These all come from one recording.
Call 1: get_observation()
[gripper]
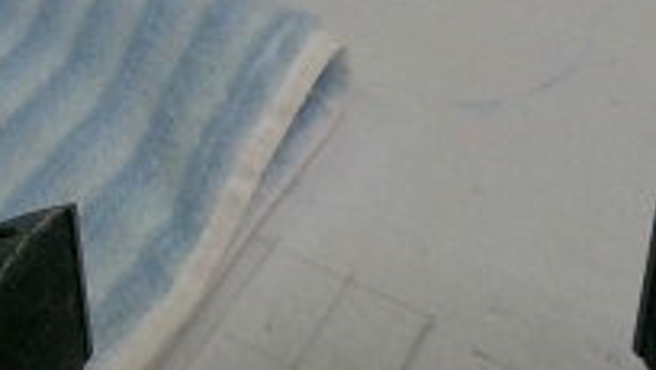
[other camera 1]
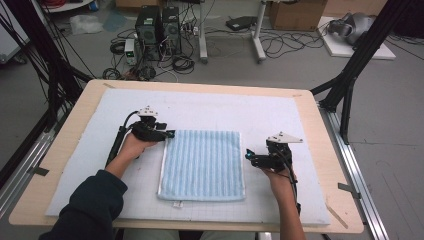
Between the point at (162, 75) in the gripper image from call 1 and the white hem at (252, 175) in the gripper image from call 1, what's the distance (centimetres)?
About 4.0 centimetres.
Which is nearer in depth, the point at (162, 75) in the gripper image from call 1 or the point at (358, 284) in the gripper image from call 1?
The point at (358, 284) in the gripper image from call 1 sits closer.
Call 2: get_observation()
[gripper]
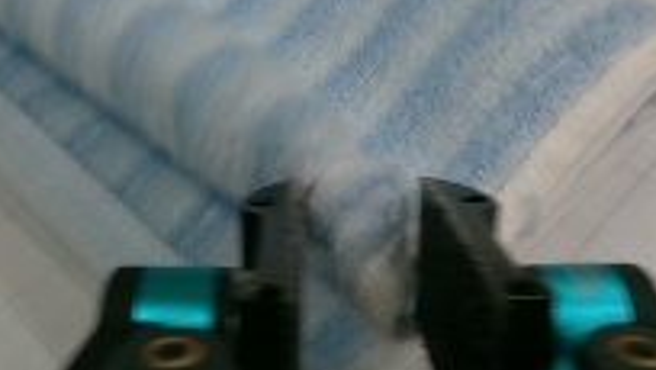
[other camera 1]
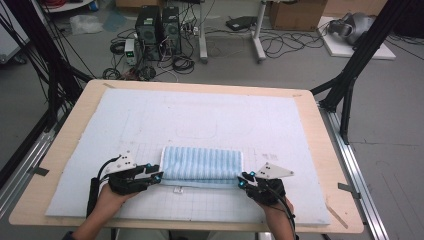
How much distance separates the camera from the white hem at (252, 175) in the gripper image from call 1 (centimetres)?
Close to 16.4 centimetres.
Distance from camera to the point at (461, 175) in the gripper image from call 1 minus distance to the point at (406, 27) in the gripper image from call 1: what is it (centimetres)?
Around -3.6 centimetres, I think.
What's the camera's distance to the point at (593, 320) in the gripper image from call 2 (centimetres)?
Its depth is about 7.5 centimetres.
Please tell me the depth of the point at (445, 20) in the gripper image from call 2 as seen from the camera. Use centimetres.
The depth is 13.0 centimetres.
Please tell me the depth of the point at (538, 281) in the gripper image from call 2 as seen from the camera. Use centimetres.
Looks like 7.7 centimetres.
